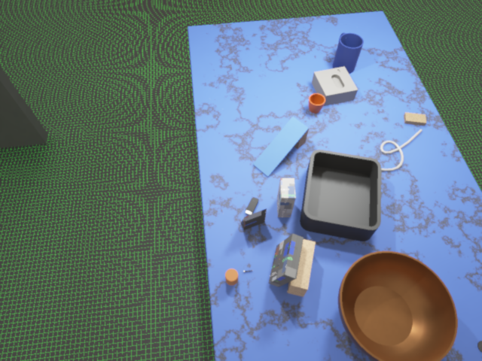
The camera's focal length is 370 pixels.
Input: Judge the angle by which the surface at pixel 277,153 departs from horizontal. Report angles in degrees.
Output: 26°
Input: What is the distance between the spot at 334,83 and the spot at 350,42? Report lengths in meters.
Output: 0.16 m
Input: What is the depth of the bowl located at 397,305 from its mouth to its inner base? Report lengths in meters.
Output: 0.08 m
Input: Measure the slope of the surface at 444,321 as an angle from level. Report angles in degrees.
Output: 73°
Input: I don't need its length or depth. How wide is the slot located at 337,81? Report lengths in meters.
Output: 0.03 m
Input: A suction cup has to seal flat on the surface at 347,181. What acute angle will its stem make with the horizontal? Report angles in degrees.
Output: 90°
